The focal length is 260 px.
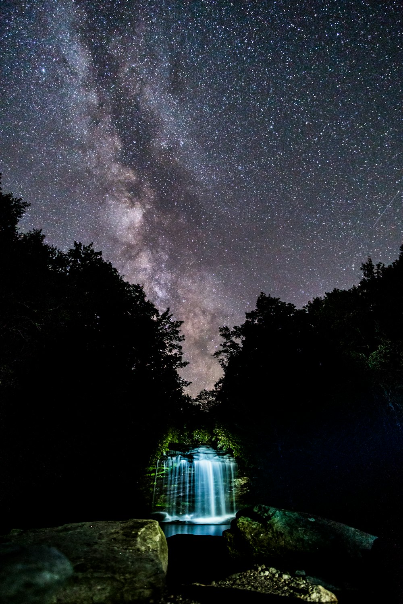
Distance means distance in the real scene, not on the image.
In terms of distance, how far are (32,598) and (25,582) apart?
8.1 inches

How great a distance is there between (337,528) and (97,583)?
23.2 ft

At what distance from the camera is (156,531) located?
540 centimetres

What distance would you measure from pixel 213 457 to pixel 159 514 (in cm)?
718

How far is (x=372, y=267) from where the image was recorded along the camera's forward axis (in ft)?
53.9

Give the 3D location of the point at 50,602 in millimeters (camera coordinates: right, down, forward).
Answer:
(-1883, 3754, 3275)

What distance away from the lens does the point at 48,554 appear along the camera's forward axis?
13.0 feet

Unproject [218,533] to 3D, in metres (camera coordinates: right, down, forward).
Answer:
(1.08, 14.63, 16.59)

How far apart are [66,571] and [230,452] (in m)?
24.2

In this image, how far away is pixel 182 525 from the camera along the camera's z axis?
1858cm

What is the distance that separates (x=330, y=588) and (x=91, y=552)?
16.6 ft

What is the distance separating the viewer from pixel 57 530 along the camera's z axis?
535cm

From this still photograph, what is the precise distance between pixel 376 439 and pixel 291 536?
32.3 ft

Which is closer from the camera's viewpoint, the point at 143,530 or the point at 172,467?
the point at 143,530

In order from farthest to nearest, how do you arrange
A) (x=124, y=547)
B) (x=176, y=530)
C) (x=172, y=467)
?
(x=172, y=467) → (x=176, y=530) → (x=124, y=547)

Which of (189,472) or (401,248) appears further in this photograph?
(189,472)

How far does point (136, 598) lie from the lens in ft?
12.9

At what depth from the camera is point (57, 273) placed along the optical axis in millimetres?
15156

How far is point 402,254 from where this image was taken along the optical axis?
1522 centimetres

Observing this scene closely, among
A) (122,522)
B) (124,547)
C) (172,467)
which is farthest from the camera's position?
(172,467)

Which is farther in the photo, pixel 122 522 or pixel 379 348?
pixel 379 348

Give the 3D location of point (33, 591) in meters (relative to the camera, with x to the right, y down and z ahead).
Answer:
(-2.00, 3.45, 3.13)

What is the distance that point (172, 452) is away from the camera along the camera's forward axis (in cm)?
2356
